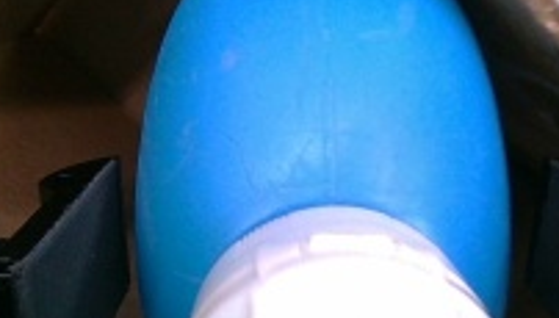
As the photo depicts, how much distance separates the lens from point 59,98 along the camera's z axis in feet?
0.651

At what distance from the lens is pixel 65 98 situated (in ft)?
0.664

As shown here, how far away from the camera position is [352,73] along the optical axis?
2.96 inches

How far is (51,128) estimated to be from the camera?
17.7cm

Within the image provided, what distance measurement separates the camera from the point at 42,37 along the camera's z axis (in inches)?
9.00

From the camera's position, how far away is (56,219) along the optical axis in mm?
76

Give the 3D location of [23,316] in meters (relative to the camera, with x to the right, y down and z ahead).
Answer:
(-0.029, 0.018, 0.067)

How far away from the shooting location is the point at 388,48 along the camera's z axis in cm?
7.7

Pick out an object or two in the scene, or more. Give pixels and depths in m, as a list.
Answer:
- blue bottle [319,111]: 0.073 m

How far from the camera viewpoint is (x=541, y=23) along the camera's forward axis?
0.272 ft

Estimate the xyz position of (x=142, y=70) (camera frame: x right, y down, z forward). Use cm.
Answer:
(-5.4, -3.4, 23.6)
